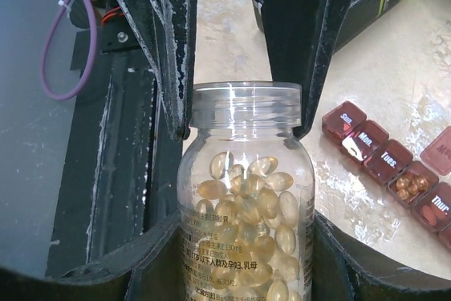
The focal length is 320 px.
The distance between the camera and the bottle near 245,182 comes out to 9.7cm.
